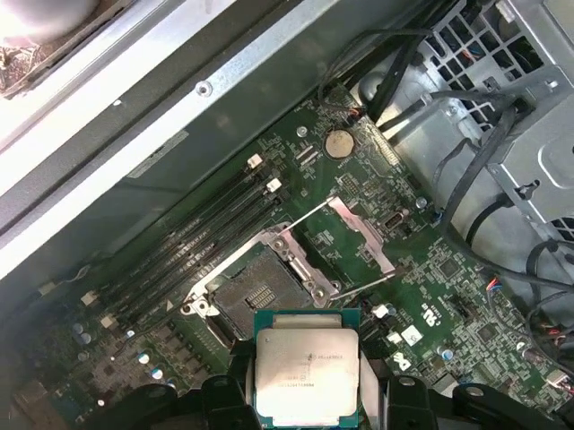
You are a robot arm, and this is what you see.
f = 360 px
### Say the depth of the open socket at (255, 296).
0.260 metres.

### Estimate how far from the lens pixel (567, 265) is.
0.286 metres.

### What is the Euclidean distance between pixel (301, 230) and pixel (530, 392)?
0.219 metres.

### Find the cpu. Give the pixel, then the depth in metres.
(307, 374), 0.143 metres

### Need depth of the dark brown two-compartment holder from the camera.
No dark brown two-compartment holder in this image.

